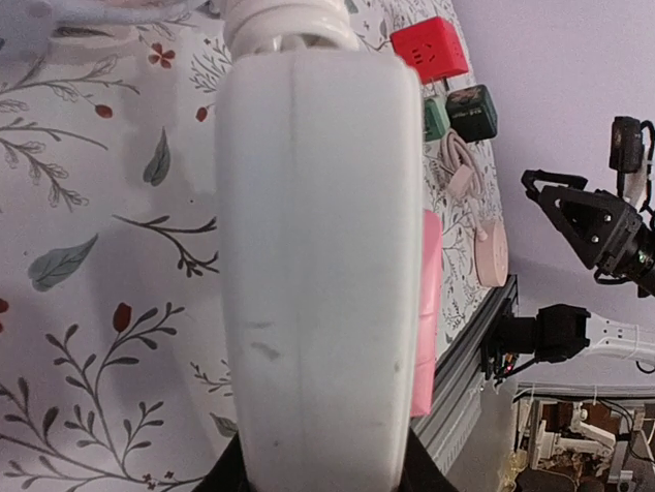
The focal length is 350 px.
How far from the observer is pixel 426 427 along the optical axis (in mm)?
322

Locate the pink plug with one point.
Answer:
(428, 308)

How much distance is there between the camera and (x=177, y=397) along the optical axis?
13.6cm

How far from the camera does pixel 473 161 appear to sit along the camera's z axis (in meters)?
0.478

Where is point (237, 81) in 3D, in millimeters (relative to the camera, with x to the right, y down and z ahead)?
(-12, -23, 44)

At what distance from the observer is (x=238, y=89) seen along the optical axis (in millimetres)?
44

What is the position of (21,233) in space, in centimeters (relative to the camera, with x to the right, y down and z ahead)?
(-10.9, -0.4, 9.3)

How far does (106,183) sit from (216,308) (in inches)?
2.94

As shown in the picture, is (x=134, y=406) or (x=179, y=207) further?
(x=179, y=207)

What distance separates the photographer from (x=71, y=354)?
10.4 centimetres

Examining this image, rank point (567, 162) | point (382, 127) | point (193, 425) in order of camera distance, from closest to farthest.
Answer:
1. point (382, 127)
2. point (193, 425)
3. point (567, 162)

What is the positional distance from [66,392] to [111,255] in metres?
0.057

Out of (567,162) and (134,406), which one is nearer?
(134,406)

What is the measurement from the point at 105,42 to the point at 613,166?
40.4 centimetres

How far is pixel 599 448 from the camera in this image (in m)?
0.907

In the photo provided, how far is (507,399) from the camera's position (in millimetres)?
633

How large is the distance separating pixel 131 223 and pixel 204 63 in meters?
0.091

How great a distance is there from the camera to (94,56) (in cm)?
11.3
